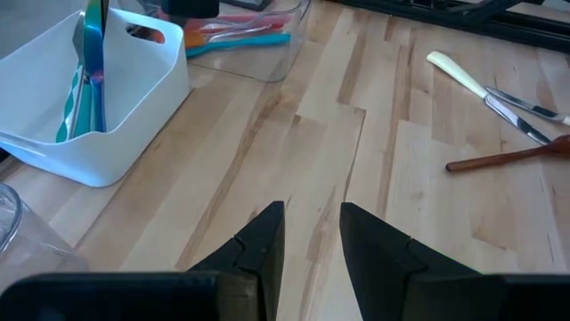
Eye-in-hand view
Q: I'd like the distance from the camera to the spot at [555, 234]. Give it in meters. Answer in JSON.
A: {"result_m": 0.297}
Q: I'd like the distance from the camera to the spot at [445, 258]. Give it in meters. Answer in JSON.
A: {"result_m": 0.065}
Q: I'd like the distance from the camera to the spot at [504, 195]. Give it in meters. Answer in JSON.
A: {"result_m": 0.322}
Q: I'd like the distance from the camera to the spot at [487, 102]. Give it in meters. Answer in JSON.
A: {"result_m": 0.411}
